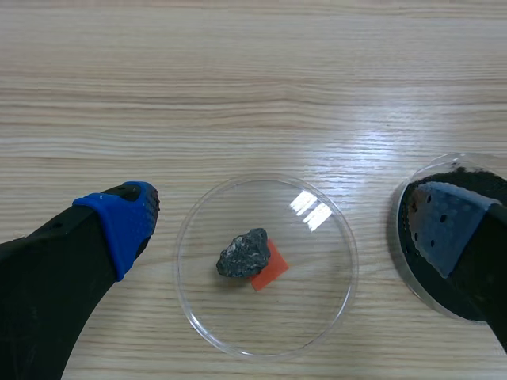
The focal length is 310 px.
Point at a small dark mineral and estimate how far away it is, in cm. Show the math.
Pixel: (245, 257)
Opposite edges: (217, 263), (267, 247)
Span in the image = √((267 − 217)² + (263 − 247)²) = 52 px
Physical span ≈ 2.6 cm
Distance = focal length × physical span ÷ span in the image = 310 × 2.6 ÷ 52 = 15.5 cm
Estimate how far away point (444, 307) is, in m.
0.154
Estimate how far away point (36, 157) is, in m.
0.182
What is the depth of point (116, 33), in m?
0.208
